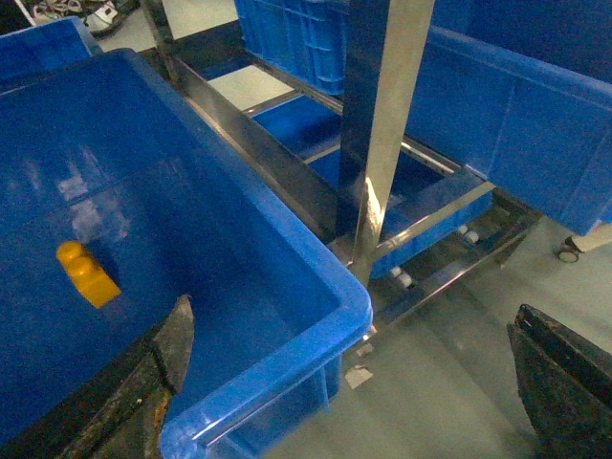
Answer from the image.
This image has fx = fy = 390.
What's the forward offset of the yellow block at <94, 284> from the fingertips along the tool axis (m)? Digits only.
0.257
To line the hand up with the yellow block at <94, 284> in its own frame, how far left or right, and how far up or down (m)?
left 0.242 / down 0.182
